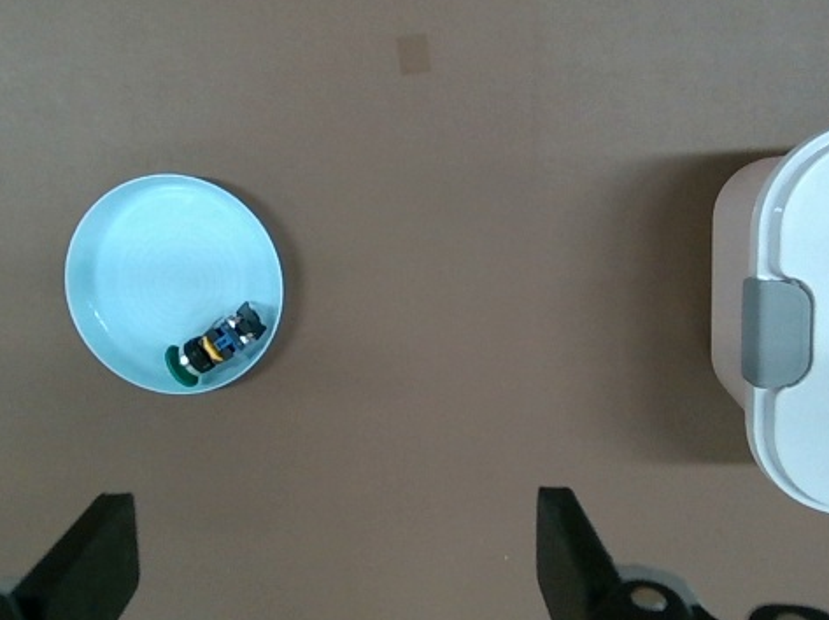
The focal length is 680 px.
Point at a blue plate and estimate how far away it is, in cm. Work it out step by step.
Location: (165, 256)
Opposite edges: (65, 284), (283, 284)
Span in the image = 283 - 65 = 218 px
True span ≈ 18.5 cm
Distance from the camera = focal length × true span / span in the image = 680 × 18.5 / 218 = 57.7 cm
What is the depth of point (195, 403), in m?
0.588
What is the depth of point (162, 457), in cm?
59.8
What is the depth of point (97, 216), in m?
0.559
